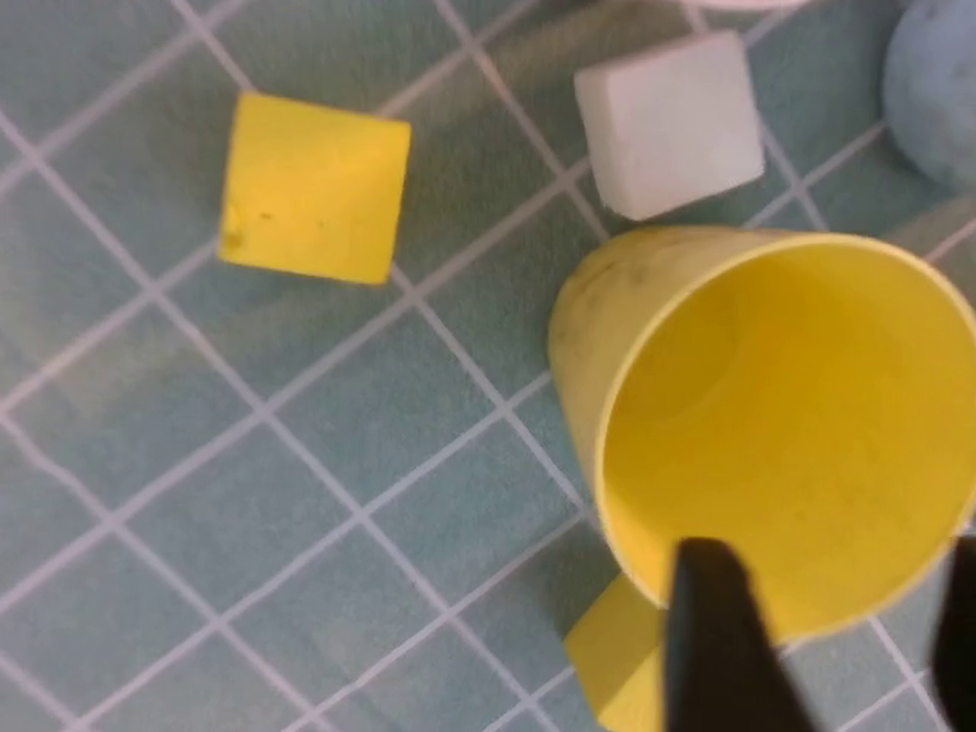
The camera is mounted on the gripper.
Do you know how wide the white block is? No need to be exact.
41 millimetres

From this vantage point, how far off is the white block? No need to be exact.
214 millimetres

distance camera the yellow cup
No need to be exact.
222 millimetres

